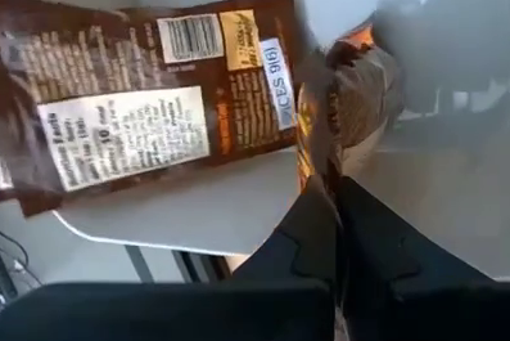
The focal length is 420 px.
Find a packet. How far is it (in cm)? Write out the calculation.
Pixel: (58, 101)
Edges: (92, 9), (92, 193)
Size in the image = 193 - 9 = 184 px
Physical size ≈ 7.4 cm
Distance = focal length · physical size / size in the image = 420 · 7.4 / 184 = 16.9 cm
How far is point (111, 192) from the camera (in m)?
0.176
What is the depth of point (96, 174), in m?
0.170
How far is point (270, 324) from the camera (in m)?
0.036
